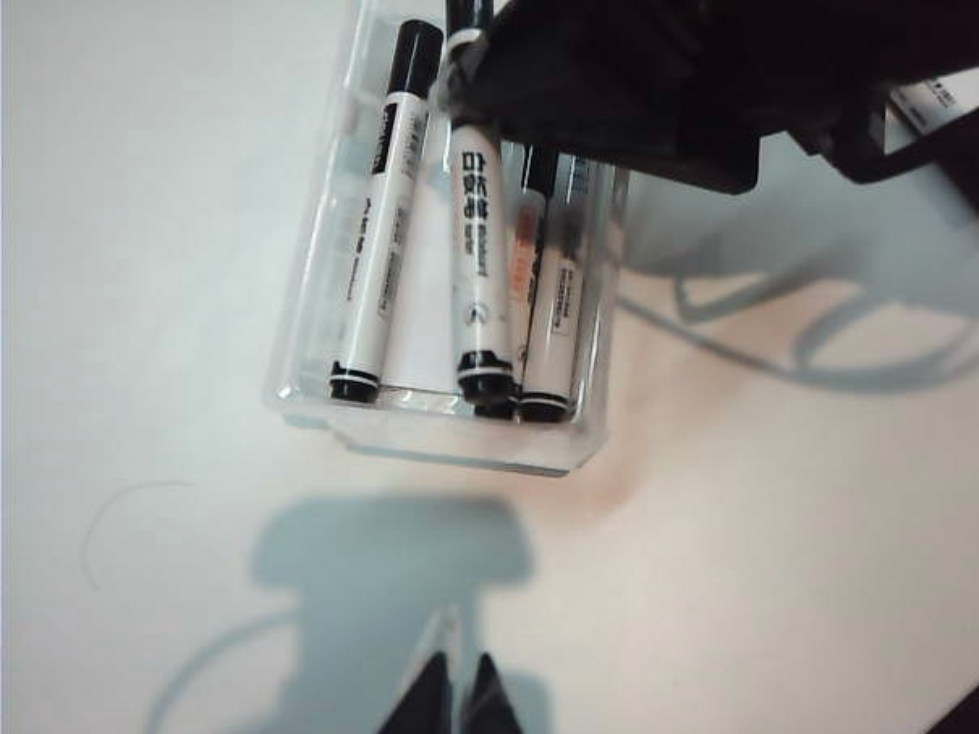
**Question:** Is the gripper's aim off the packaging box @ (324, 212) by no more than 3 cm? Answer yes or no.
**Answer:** no

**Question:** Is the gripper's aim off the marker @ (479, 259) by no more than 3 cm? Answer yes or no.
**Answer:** yes

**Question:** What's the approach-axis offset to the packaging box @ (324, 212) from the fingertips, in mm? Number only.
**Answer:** 196

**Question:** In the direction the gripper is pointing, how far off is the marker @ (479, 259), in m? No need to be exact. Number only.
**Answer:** 0.14

